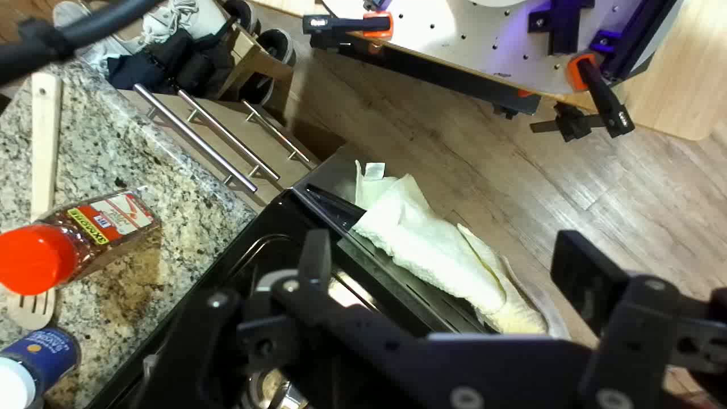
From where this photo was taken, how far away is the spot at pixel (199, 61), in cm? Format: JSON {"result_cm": 77.9}
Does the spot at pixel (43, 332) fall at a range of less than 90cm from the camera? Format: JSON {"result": true}
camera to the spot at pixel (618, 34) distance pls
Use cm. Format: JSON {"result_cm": 47.8}
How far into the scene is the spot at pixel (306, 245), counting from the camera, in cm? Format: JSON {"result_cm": 14.4}
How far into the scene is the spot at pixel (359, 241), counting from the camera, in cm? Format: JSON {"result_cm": 46.0}
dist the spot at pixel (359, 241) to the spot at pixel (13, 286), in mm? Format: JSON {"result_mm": 303}
